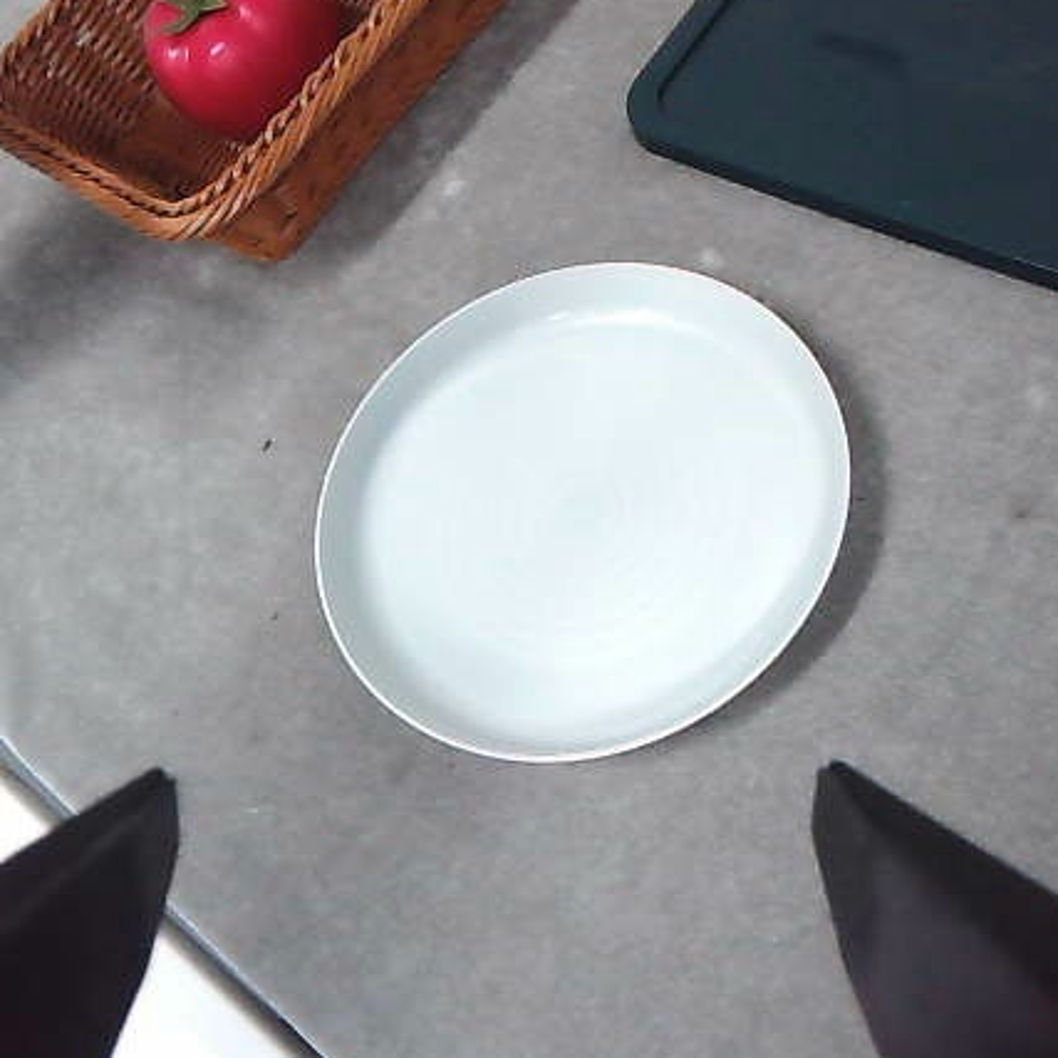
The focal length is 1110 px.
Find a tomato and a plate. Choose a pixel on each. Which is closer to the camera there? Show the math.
Tomato: pixel (241, 23), depth: about 47.8 cm
Plate: pixel (583, 506), depth: about 38.9 cm
Comparison: 38.9 < 47.8
Answer: plate
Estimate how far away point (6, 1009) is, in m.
0.088
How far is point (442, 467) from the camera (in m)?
0.416
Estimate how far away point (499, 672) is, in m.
0.373
